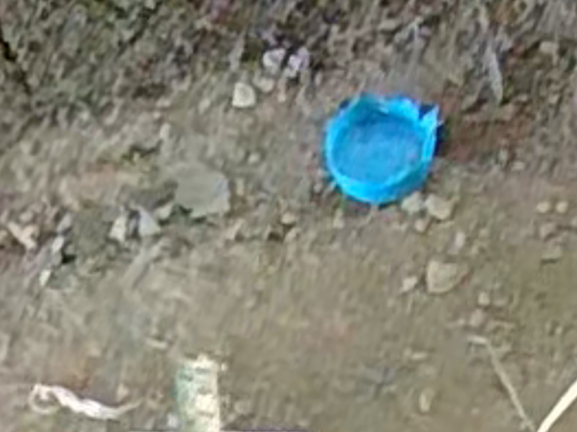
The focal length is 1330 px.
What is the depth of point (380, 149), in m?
0.71
